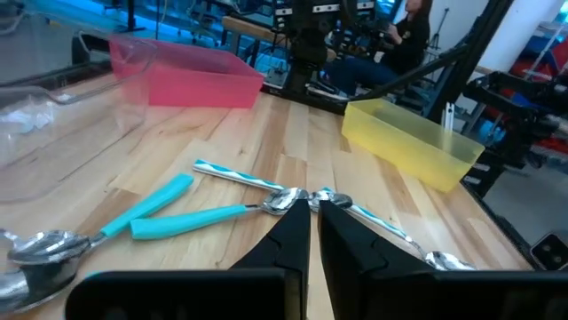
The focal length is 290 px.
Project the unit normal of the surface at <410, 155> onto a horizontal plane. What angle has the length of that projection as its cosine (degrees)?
approx. 2°
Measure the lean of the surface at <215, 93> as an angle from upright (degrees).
approx. 3°
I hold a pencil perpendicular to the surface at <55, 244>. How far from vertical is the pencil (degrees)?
approx. 6°
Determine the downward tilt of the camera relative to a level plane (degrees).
approx. 28°
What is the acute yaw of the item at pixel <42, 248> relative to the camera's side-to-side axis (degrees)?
approx. 50°
